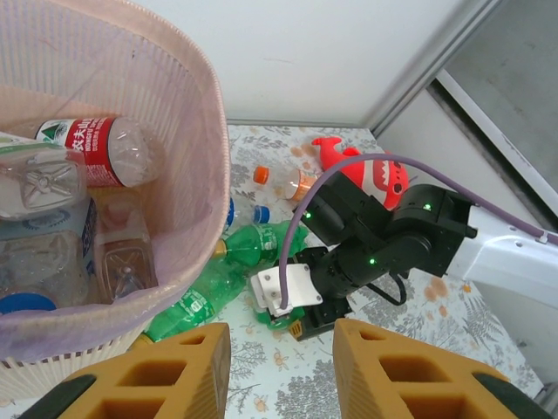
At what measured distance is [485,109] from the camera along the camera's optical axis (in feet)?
2.669

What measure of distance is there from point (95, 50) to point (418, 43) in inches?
30.76

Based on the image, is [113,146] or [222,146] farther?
[113,146]

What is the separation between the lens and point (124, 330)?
147 millimetres

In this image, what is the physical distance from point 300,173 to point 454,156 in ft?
1.703

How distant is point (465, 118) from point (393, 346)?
3.111ft

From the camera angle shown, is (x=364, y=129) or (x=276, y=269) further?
(x=364, y=129)

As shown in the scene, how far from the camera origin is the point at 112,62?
0.943 ft

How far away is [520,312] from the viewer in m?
0.818

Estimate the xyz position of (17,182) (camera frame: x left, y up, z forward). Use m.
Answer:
(0.168, 0.017, 0.221)

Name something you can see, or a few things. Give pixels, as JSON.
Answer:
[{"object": "clear orange-capped bottle", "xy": [288, 182]}]

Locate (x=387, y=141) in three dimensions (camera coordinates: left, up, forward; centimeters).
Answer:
(-34.6, 20.9, 105.6)

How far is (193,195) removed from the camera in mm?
252

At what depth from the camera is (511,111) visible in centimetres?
77.1

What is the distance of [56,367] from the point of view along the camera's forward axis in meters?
0.238

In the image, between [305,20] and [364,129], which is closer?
[305,20]

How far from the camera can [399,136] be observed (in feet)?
3.347
